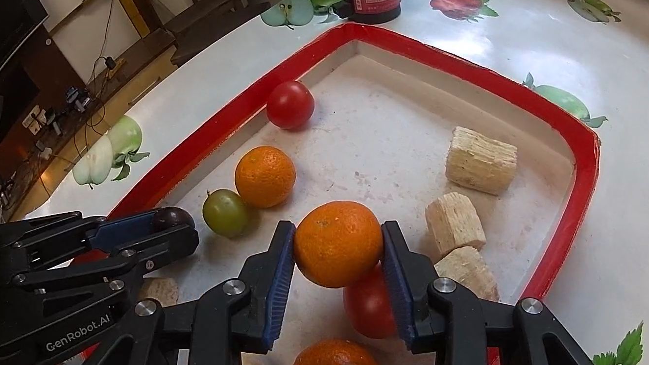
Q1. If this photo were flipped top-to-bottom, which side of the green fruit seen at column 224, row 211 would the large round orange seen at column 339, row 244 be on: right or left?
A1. right

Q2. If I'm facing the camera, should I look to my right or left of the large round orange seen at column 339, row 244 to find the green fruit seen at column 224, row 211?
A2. right

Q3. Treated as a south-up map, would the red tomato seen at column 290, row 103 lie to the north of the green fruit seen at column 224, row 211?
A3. no

